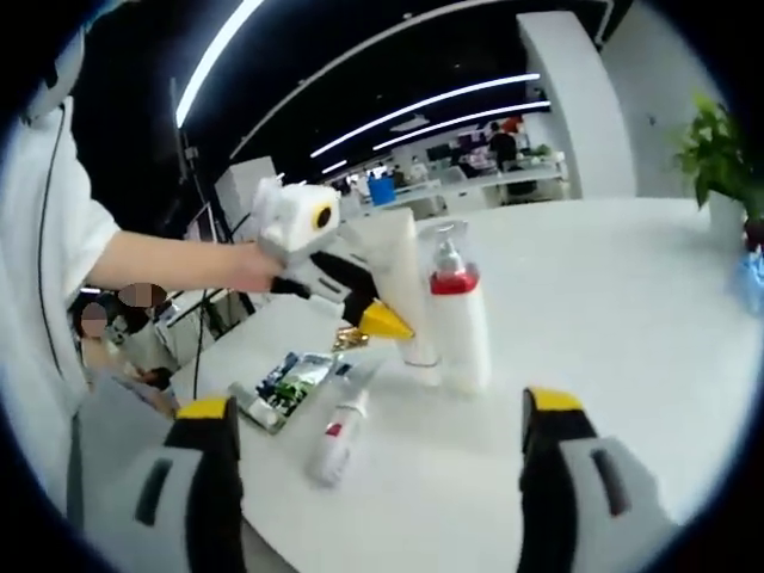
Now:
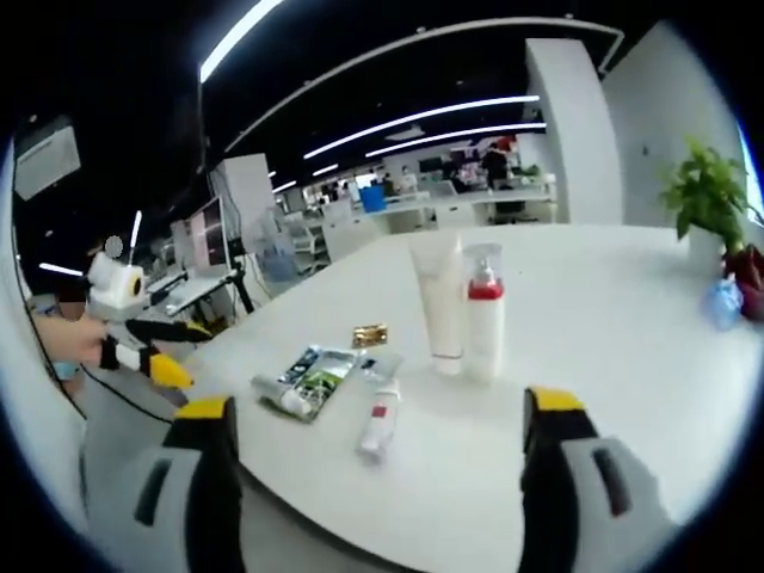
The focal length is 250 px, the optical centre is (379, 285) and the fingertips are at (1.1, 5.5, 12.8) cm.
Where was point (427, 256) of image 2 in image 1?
[375, 245]
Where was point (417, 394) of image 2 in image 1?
[387, 407]
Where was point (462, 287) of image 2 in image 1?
[424, 280]
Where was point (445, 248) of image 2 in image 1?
[396, 234]
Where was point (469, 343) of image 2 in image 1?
[443, 348]
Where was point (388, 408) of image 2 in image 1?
[345, 425]
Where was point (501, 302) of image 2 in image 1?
[477, 295]
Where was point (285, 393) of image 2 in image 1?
[254, 402]
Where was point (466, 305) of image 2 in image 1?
[431, 302]
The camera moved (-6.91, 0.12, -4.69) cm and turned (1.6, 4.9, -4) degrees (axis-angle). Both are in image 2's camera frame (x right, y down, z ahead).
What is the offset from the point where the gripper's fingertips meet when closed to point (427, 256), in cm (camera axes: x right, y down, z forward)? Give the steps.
Match in image 1: (375, 245)
Lens distortion: small
With the camera's turn undone = (375, 245) rotated by (-1.6, -4.9, 4) degrees = (356, 251)
Parallax in x = 356 - 427 = -71 px
Pixels from centre = 356 - 379 = -23 px
Depth = (focal length · move right - pixels from centre · move ahead) / parallax = (250 · (-6.91) - (-23) · (-4.69)) / (-71) = (-1727.5 - 107.87) / (-71) = -1835.37 / (-71) = 25.9 cm
Right of the camera ≈ 5.1 cm
Down from the camera ≈ -3.1 cm
From the fingertips = (right, down, depth) - fingertips = (5.1, -3.1, 25.9) - (1.1, 5.5, 12.8) = (4.0, -8.6, 13.1) cm
Between the fingers? no
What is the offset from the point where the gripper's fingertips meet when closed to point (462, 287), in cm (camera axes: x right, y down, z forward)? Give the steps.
Match in image 1: (424, 280)
Lens distortion: small
With the camera's turn undone = (424, 280) rotated by (-1.6, -4.9, 4) degrees = (402, 289)
Parallax in x = 402 - 462 = -60 px
Pixels from centre = 402 - 379 = 23 px
Depth = (focal length · move right - pixels from centre · move ahead) / parallax = (250 · (-6.91) - 23 · (-4.69)) / (-60) = (-1727.5 - (-107.87)) / (-60) = -1619.63 / (-60) = 27.0 cm
Right of the camera ≈ 9.4 cm
Down from the camera ≈ 0.2 cm
From the fingertips = (right, down, depth) - fingertips = (9.4, 0.2, 27.0) - (1.1, 5.5, 12.8) = (8.3, -5.3, 14.2) cm
Between the fingers? no
